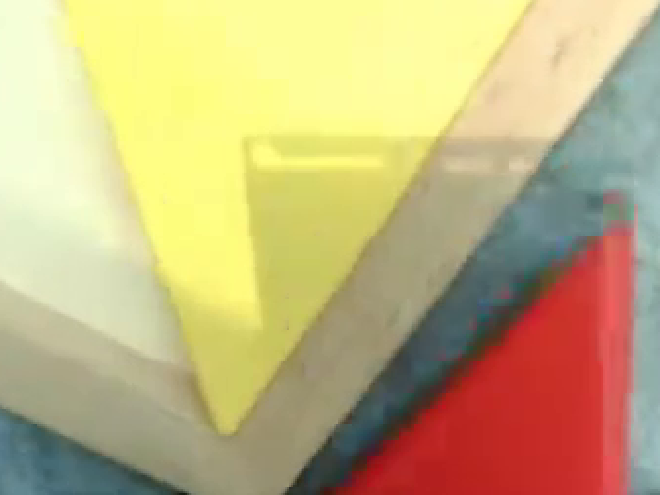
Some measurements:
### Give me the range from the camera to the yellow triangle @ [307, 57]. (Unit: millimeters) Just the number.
77

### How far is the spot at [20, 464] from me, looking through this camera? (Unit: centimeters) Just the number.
10

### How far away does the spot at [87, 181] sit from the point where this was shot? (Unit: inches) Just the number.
3

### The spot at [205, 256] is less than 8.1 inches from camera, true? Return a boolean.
True

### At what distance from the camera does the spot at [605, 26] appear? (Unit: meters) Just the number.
0.07

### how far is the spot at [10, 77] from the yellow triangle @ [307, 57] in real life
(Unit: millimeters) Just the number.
26

